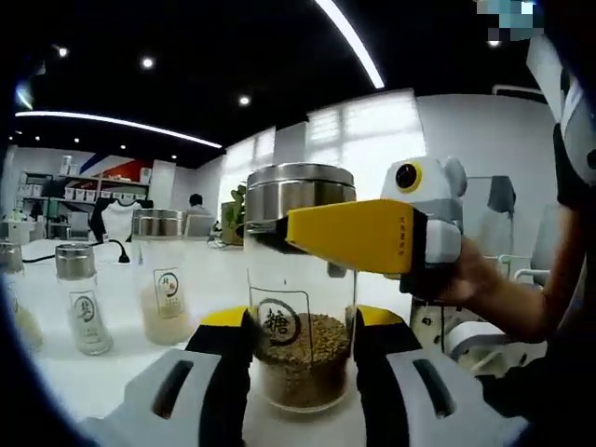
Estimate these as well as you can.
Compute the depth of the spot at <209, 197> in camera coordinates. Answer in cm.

around 436 cm

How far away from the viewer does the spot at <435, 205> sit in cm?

around 13 cm

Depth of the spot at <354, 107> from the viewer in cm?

around 239 cm

